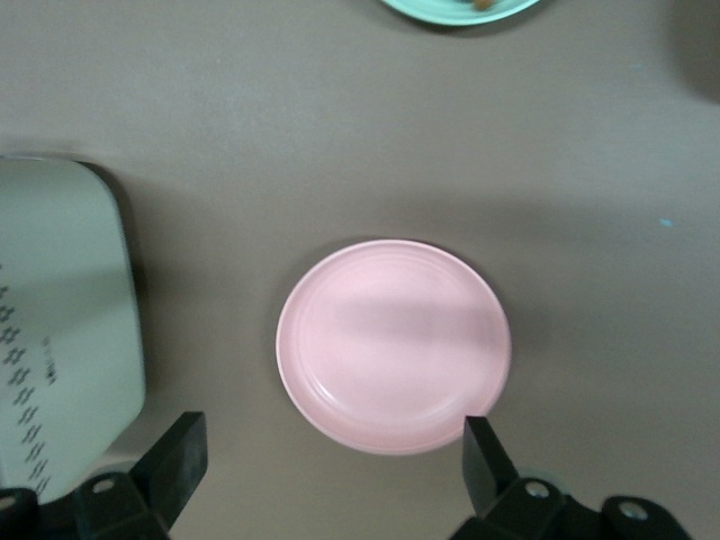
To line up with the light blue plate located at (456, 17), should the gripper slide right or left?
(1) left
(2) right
(2) right
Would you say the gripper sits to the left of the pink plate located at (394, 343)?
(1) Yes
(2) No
(1) Yes
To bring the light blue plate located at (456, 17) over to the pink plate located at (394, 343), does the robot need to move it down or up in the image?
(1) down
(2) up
(1) down
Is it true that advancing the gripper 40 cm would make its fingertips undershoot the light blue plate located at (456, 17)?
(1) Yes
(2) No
(2) No
